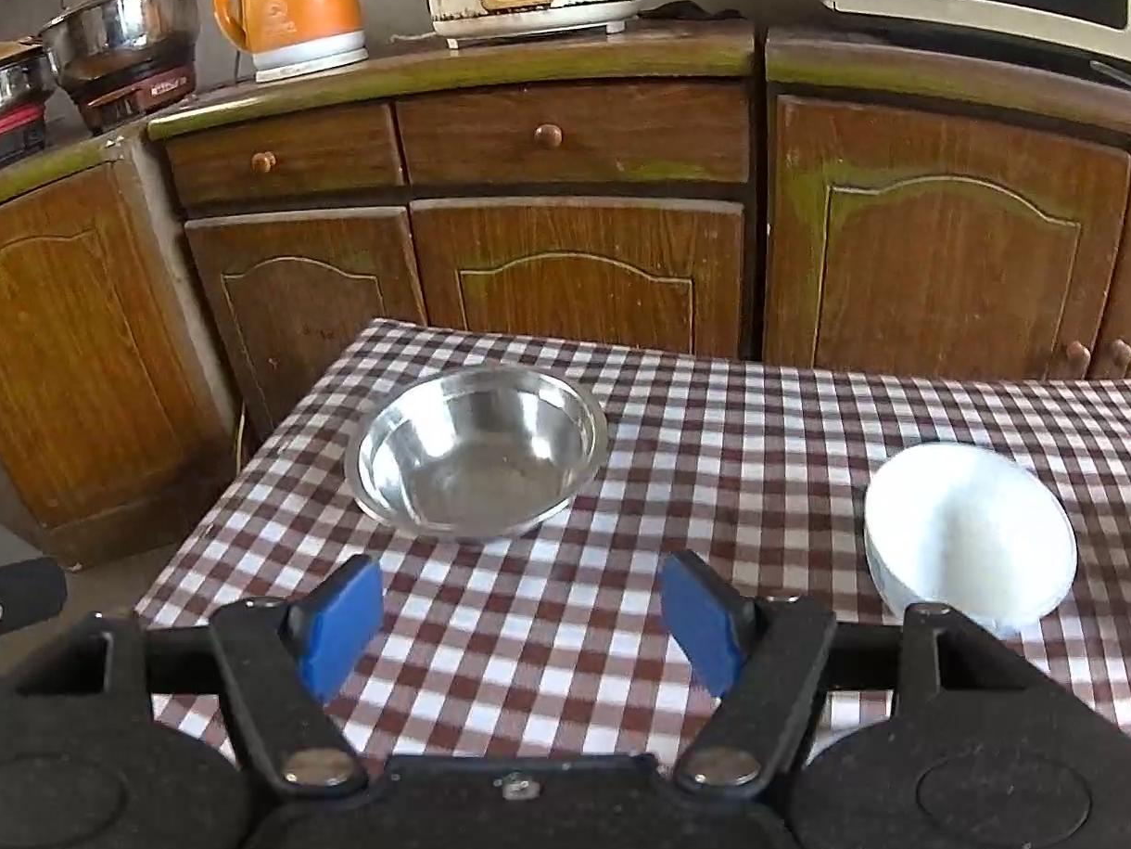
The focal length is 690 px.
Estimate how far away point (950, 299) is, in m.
0.577
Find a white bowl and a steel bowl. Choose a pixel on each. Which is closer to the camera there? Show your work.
White bowl: at (962, 530), depth ≈ 34.7 cm
Steel bowl: at (483, 451), depth ≈ 49.7 cm
Comparison: 34.7 < 49.7
Answer: white bowl
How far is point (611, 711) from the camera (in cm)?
32.3
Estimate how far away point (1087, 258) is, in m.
0.490
